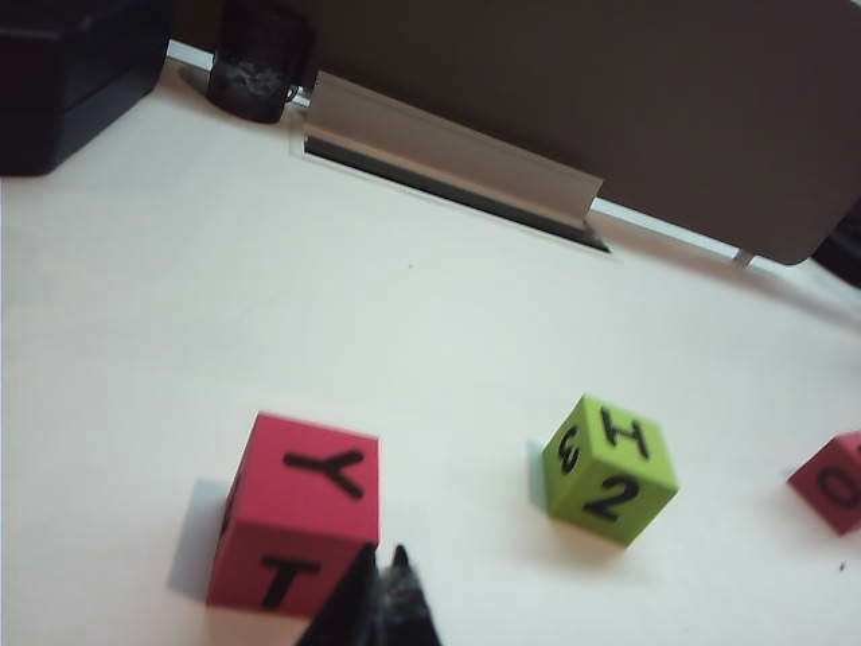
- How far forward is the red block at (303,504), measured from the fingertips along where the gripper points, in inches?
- That'd be 3.6 inches.
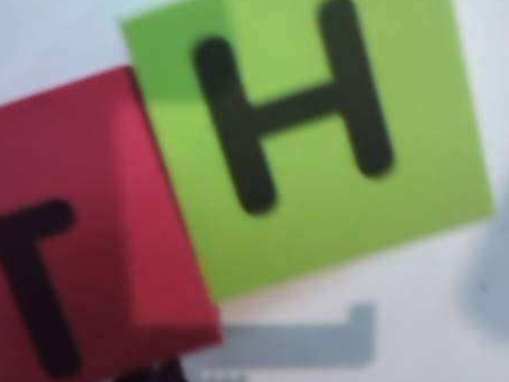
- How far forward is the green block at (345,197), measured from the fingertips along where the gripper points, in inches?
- That'd be 0.3 inches.
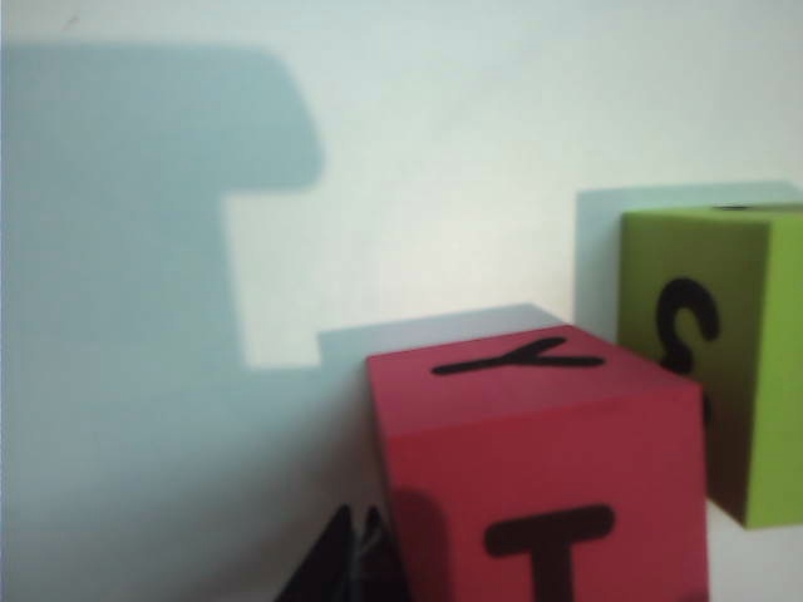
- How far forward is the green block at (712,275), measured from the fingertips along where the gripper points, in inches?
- That'd be 1.1 inches.
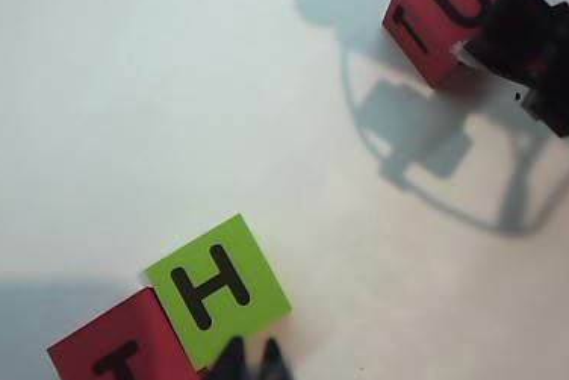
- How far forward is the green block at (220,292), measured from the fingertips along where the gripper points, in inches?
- That'd be 6.6 inches.
